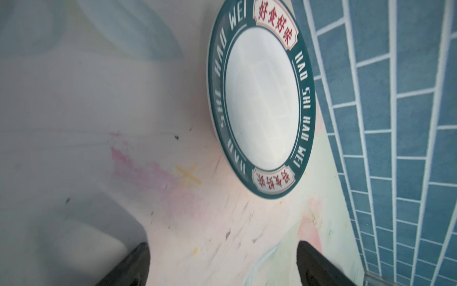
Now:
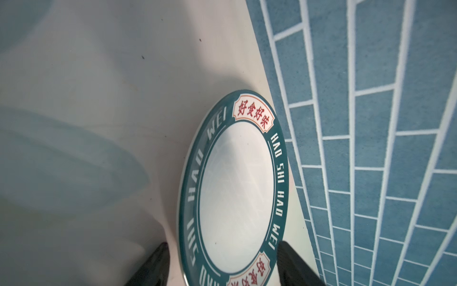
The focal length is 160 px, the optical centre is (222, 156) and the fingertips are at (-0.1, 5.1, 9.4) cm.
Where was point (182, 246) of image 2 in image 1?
[213, 107]
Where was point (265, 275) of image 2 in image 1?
[290, 184]
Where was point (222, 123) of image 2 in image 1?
[243, 19]
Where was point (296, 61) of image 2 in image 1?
out of view
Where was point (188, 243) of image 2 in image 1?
[217, 107]
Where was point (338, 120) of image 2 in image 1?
[375, 36]
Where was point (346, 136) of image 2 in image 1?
[385, 55]
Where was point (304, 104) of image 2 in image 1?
[334, 26]
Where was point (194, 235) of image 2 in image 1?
[221, 108]
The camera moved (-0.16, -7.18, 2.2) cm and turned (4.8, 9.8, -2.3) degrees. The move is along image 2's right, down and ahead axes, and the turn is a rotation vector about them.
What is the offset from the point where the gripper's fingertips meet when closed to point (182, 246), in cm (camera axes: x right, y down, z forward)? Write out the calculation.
Same point in image 1: (213, 107)
Lens distortion: small
Without the rotation = (213, 107) rotated by (-4.8, -9.8, 2.3) degrees = (187, 120)
Shift in y = 120 − 246 = -126 px
Pixels from centre = 120 − 156 = -36 px
Depth = (focal length × move down − pixels from centre × move ahead) / shift = (160 × (-7.18) − (-36) × 2.2) / (-126) = (-1148.8 − (-79.2)) / (-126) = -1069.6 / (-126) = 8.5 cm
Right of the camera ≈ -2.1 cm
Down from the camera ≈ 4.5 cm
From the fingertips = (right, down, depth) − fingertips = (-2.1, 4.5, 8.5) − (-0.1, 5.1, 9.4) = (-2.0, -0.6, -0.9) cm
Is that point where the fingertips would close? maybe
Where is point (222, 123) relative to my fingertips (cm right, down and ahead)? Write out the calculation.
Same point in image 1: (243, 19)
Lens distortion: small, but non-square pixels can throw off triangulation
Estimated depth ≈ 12.5 cm
Right of the camera ≈ 0.0 cm
Down from the camera ≈ -2.4 cm
From the fingertips = (right, down, depth) − fingertips = (0.0, -2.4, 12.5) − (-0.1, 5.1, 9.4) = (0.1, -7.5, 3.1) cm
Is that point where the fingertips would close? no
